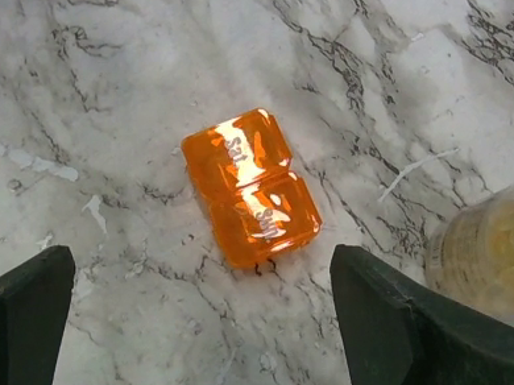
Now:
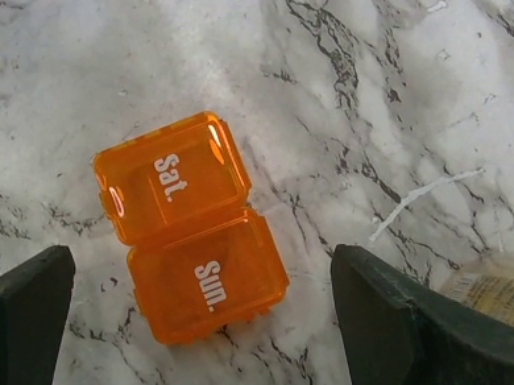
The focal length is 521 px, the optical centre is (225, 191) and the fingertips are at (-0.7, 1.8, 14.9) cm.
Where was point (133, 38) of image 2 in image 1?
[200, 65]
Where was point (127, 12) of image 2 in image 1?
[195, 48]
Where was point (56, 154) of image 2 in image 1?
[146, 148]
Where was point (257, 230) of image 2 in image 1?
[298, 187]
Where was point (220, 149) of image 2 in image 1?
[270, 133]
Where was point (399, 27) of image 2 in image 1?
[391, 51]
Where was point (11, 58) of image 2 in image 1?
[112, 82]
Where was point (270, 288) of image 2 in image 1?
[309, 226]
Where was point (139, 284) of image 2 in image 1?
[216, 227]
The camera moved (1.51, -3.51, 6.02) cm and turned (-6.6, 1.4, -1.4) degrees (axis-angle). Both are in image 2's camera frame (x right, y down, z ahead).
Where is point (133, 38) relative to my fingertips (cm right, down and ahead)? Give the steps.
Same point in image 1: (200, 65)
Lens distortion: small
With the camera's turn undone = (200, 65) rotated by (6.6, -1.4, 1.4) degrees = (190, -2)
Parallax in x = 190 - 133 = 57 px
Pixels from centre = 190 - 225 = -35 px
Depth = (focal length · move right - pixels from centre · move ahead) / parallax = (521 · 1.51 - (-35) · 6.02) / 57 = (786.71 - (-210.7)) / 57 = 997.41 / 57 = 17.5 cm
Right of the camera = (x - centre x) · depth / focal length = (133 - 225) · 17.5 / 521 = -3.1 cm
Down from the camera = (y - centre y) · depth / focal length = (38 - 191) · 17.5 / 521 = -5.1 cm
From the fingertips = (right, down, depth) - fingertips = (-3.1, -5.1, 17.5) - (-0.7, 1.8, 14.9) = (-2.4, -6.9, 2.6) cm
Would the fingertips close on that exact spot? no
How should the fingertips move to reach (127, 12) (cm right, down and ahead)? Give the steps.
Same point in image 1: (195, 48)
Lens distortion: small
With the camera's turn undone = (195, 48) rotated by (6.6, -1.4, 1.4) degrees = (185, -20)
Parallax in x = 185 - 127 = 58 px
Pixels from centre = 185 - 225 = -40 px
Depth = (focal length · move right - pixels from centre · move ahead) / parallax = (521 · 1.51 - (-40) · 6.02) / 58 = (786.71 - (-240.8)) / 58 = 1027.51 / 58 = 17.7 cm
Right of the camera = (x - centre x) · depth / focal length = (127 - 225) · 17.7 / 521 = -3.3 cm
Down from the camera = (y - centre y) · depth / focal length = (12 - 191) · 17.7 / 521 = -6.1 cm
From the fingertips = (right, down, depth) - fingertips = (-3.3, -6.1, 17.7) - (-0.7, 1.8, 14.9) = (-2.6, -7.9, 2.8) cm
Would the fingertips close on that exact spot? no
